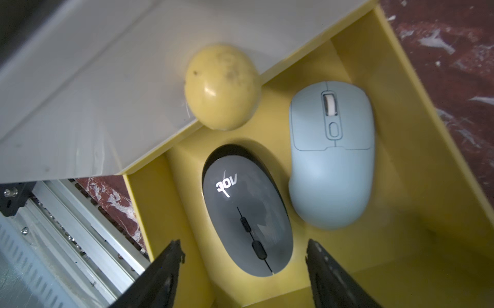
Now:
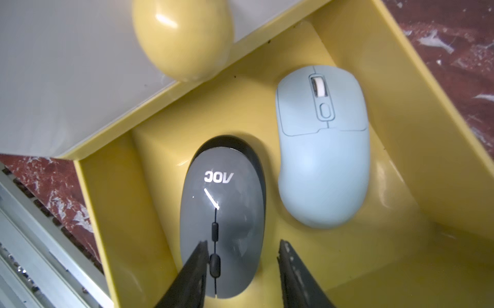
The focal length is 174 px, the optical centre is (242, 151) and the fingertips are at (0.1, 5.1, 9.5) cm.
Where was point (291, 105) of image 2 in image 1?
[304, 120]
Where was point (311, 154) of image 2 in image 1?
[320, 168]
